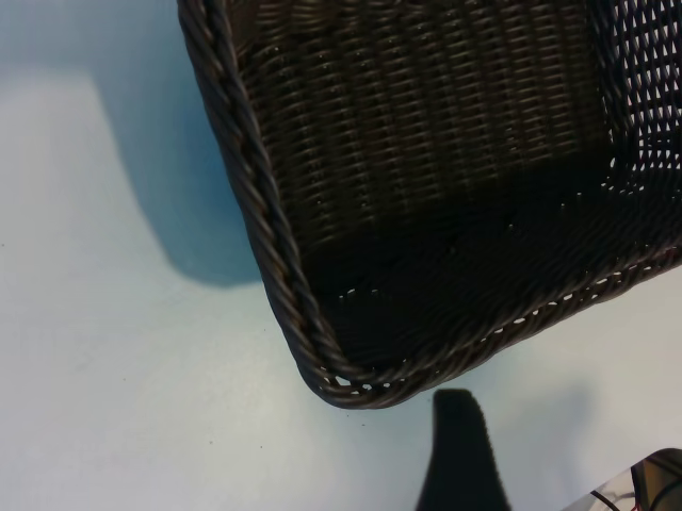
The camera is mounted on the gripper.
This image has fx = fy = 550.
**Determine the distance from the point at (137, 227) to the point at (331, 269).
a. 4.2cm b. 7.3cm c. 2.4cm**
b

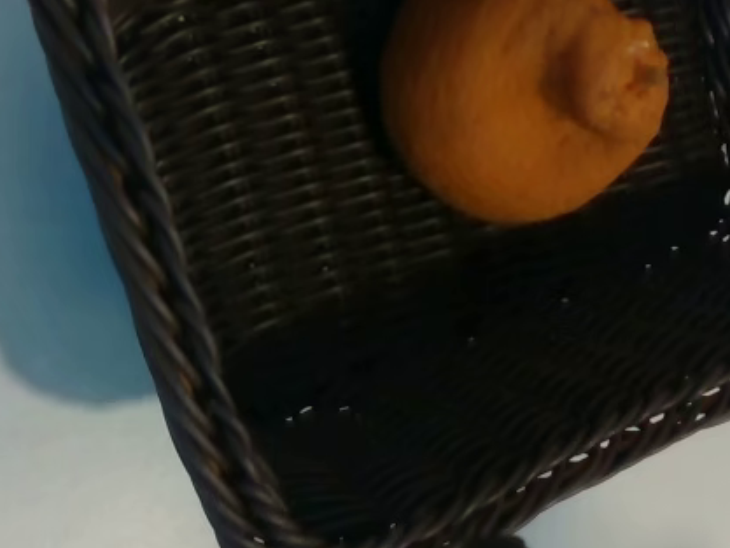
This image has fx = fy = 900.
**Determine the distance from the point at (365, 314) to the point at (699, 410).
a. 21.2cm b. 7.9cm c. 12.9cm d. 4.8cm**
b

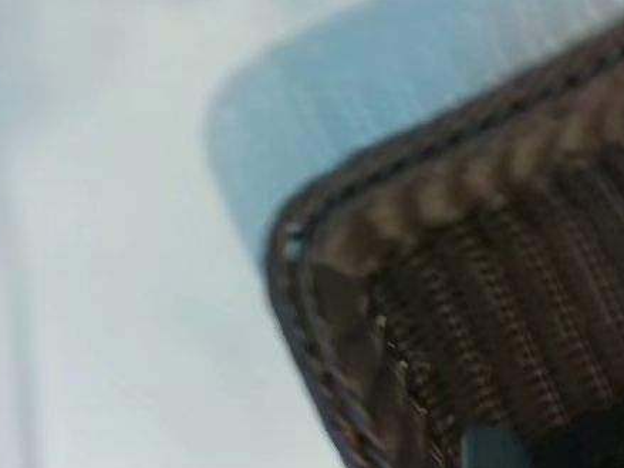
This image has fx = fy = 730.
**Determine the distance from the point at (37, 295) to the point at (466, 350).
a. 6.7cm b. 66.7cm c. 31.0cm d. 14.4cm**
d

